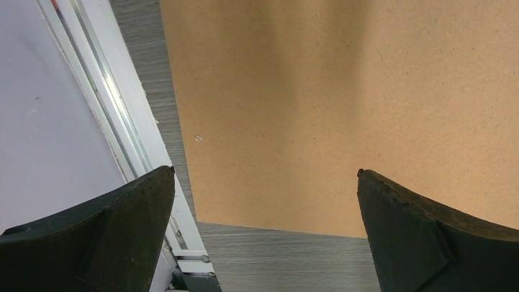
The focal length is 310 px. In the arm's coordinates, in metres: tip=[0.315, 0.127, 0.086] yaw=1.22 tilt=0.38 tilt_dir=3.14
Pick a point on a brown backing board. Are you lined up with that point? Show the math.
Brown backing board: at (386, 65)
Where the gripper would land: (280, 110)
Offset right in the image ~ 0.062 m
Offset up in the image ~ 0.033 m
Image right, in the arm's axes = (cos(yaw), sin(yaw)) = (cos(1.22), sin(1.22)) = (0.344, 0.939)
Image up, in the arm's axes = (-sin(yaw), cos(yaw)) = (-0.939, 0.344)
Move = offset right * image right + offset up * image up = 0.062 * (0.344, 0.939) + 0.033 * (-0.939, 0.344) = (-0.010, 0.070) m
Target = tip + move = (0.315, 0.127) + (-0.010, 0.070) = (0.305, 0.197) m
Length of the move = sqrt((-0.010)**2 + 0.070**2) = 0.071 m
Lined up (within 0.02 m)? 0.071 >= 0.02, so no
